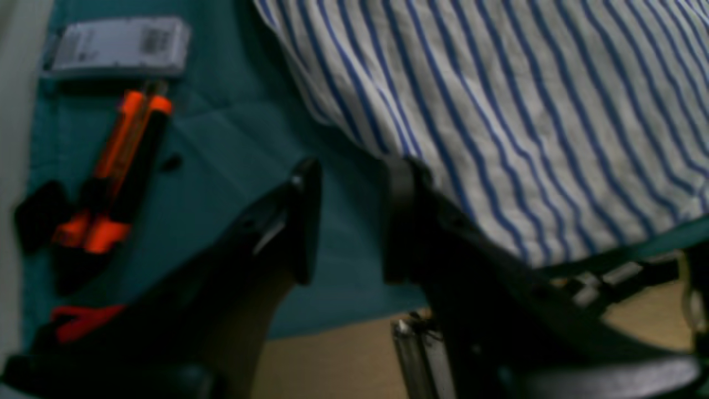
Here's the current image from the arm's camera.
> So how far away from us is the T-shirt seen at (526, 123) in this picture?
216 millimeters.
> distance camera the spot at pixel (483, 94)
224 millimeters.
> How far does the spot at pixel (488, 93) lie from the point of view of this shot?
224 millimeters.
> Let me know whether the spot at pixel (508, 91) is farther from the camera than 90 millimeters. Answer yes or no.
Yes.
